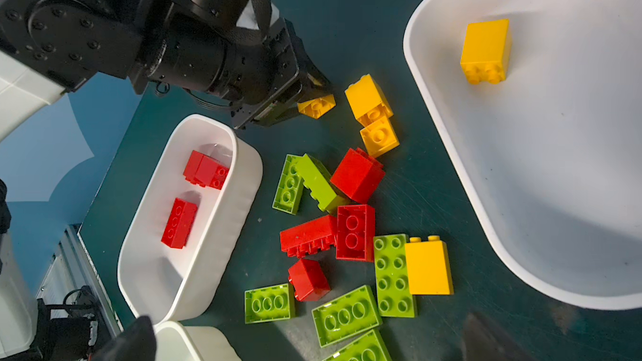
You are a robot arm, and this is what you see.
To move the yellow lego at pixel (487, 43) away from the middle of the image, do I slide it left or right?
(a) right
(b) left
(a) right
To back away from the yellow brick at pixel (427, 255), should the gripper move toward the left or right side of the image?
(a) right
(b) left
(b) left
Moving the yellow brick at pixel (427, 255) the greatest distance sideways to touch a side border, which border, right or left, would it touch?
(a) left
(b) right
(a) left
